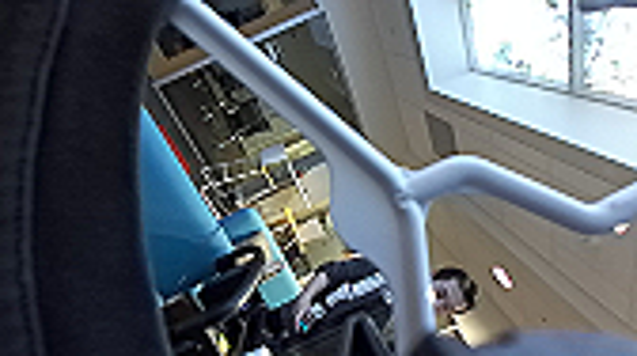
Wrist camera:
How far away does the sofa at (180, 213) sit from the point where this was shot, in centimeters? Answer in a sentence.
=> Along the camera's viewing axis, the sofa at (180, 213) is 124 cm out.
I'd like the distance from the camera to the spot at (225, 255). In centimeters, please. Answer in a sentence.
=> Measured from the camera, the spot at (225, 255) is 132 cm away.
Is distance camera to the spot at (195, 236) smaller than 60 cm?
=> no
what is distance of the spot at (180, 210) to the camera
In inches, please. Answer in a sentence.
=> Along the camera's viewing axis, the spot at (180, 210) is 49 in out.
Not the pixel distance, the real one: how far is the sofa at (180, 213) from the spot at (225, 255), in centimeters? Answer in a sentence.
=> The actual distance between the sofa at (180, 213) and the spot at (225, 255) is close to 24 cm.
